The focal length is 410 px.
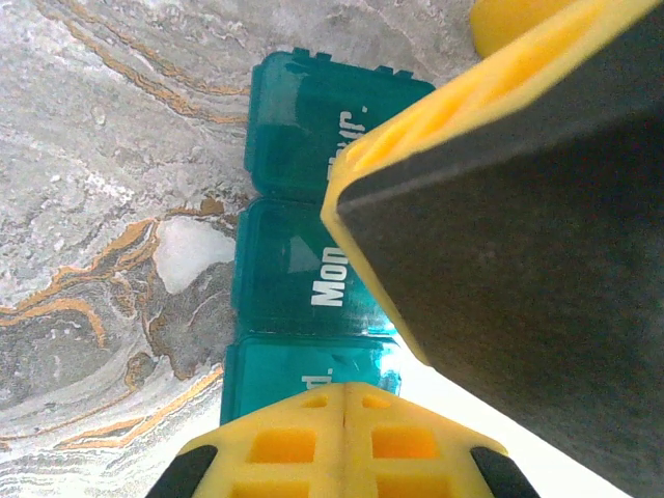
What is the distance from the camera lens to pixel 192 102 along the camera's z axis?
0.320 ft

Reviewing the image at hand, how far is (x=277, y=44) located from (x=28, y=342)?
0.311ft

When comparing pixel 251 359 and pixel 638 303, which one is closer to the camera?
pixel 638 303

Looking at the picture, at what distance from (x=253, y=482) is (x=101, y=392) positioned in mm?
67

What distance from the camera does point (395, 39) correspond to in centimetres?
10.6

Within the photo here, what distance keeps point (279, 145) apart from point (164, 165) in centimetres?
3.3

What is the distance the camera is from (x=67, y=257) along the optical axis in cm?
9.6

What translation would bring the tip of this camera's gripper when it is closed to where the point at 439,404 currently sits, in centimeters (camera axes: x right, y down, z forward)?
(3.1, 1.4, 3.6)

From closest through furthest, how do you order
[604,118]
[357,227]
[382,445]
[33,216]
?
[604,118]
[357,227]
[382,445]
[33,216]

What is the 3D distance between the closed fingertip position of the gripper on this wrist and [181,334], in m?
0.046

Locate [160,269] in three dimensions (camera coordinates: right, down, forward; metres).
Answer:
(-0.044, 0.005, 0.102)

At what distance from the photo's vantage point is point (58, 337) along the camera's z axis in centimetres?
9.9

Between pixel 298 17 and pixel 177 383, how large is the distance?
0.324 feet

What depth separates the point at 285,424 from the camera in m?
0.070

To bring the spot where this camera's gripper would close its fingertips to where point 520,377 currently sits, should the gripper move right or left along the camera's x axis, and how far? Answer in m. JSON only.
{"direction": "right", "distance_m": 0.020}

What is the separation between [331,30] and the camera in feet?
0.336

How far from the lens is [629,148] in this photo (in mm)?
20

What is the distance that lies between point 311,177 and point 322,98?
1.7 cm

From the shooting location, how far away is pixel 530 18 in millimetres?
98

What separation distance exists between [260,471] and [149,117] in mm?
81

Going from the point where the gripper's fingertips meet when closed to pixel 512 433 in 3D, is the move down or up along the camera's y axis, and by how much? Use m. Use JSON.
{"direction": "down", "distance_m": 0.028}

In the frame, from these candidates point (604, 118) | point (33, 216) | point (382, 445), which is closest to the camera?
point (604, 118)

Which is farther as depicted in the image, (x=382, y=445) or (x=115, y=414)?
(x=115, y=414)

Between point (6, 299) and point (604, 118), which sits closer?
point (604, 118)

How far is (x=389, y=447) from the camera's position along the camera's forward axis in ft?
0.235

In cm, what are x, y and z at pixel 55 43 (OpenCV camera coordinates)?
(-6.2, -4.6, 8.9)

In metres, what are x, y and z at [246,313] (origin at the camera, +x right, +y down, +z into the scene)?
(-0.019, 0.014, 0.087)
